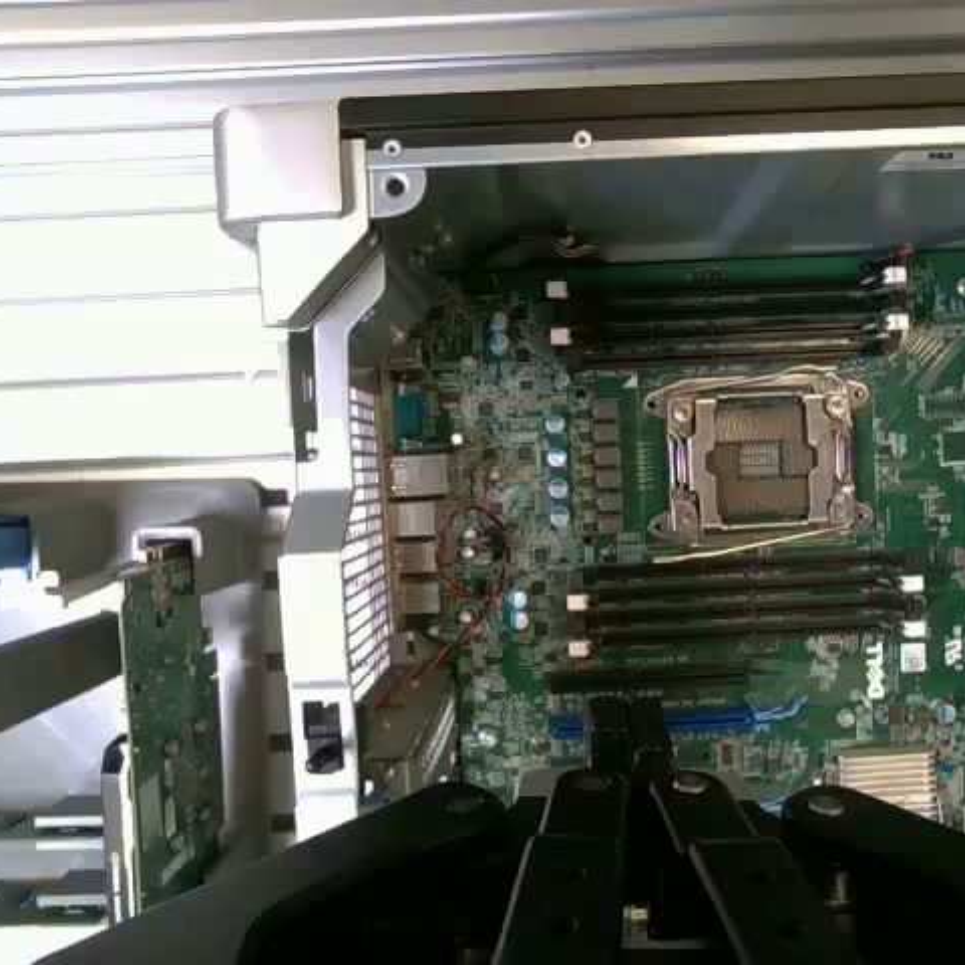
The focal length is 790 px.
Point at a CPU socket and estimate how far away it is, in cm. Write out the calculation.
Position in the image: (760, 443)
Endpoints: (670, 459), (851, 453)
Size in the image = sqrt((851 - 670)^2 + (459 - 453)^2) = 181 px
Physical size: about 8.1 cm
Depth = focal length * physical size / size in the image = 790 * 8.1 / 181 = 35.4 cm
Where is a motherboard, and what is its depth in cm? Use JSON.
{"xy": [698, 483], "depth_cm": 35.0}
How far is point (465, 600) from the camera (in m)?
0.36
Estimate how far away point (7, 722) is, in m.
0.28
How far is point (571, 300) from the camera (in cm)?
34.6
